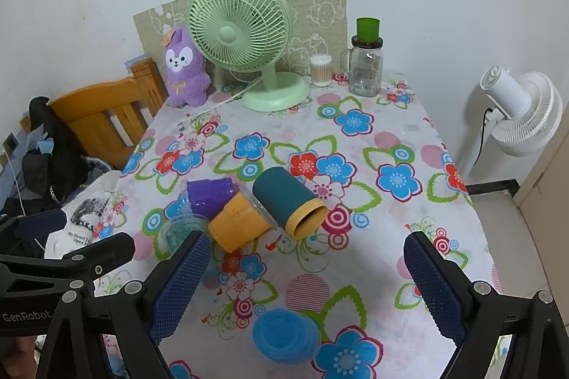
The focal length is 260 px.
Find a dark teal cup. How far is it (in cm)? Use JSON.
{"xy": [288, 203], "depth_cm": 34.0}
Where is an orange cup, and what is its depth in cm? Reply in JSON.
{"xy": [238, 222], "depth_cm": 32.3}
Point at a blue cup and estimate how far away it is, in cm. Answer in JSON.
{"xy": [286, 336], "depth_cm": 20.0}
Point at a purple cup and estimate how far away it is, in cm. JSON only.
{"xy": [209, 197], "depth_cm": 35.6}
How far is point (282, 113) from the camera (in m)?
0.578
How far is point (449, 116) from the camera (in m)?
0.814
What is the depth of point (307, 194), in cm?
34.7
